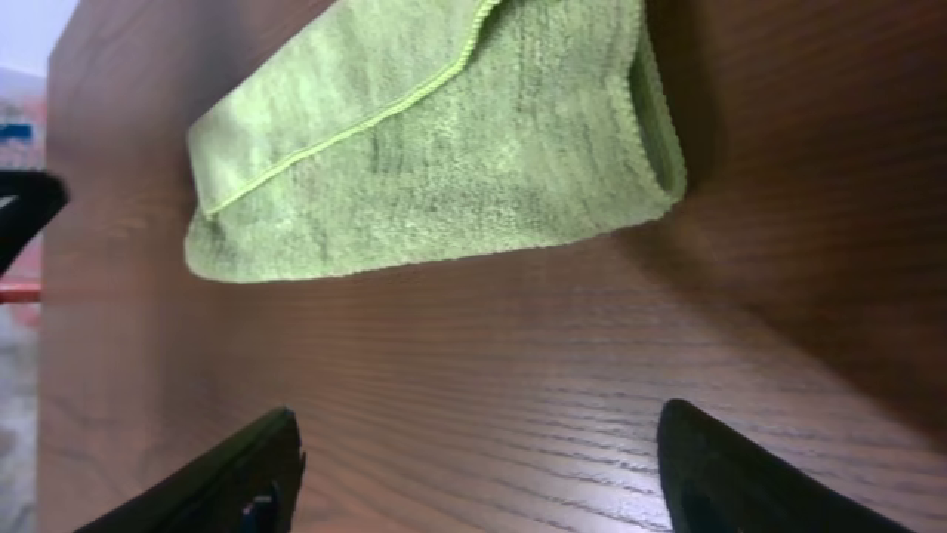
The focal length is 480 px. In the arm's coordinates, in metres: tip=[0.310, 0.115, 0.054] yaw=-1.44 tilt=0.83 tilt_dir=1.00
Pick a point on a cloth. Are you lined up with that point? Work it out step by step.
Cloth: at (446, 132)
Where the gripper would land, going straight down: (609, 391)
Gap right in the image ≈ -0.055 m
Gap up in the image ≈ 0.087 m
Image right, in the arm's axes = (cos(yaw), sin(yaw)) = (cos(-1.44), sin(-1.44)) = (0.130, -0.991)
Image up, in the arm's axes = (-sin(yaw), cos(yaw)) = (0.991, 0.130)
Move = gap right × image right + gap up × image up = -0.055 × (0.130, -0.991) + 0.087 × (0.991, 0.130) = (0.079, 0.066) m
New position = tip + move = (0.310, 0.115) + (0.079, 0.066) = (0.389, 0.181) m
Distance to move = √(0.079² + 0.066²) = 0.103 m
Lined up (within 0.02 m)? 0.103 ≥ 0.02, so no
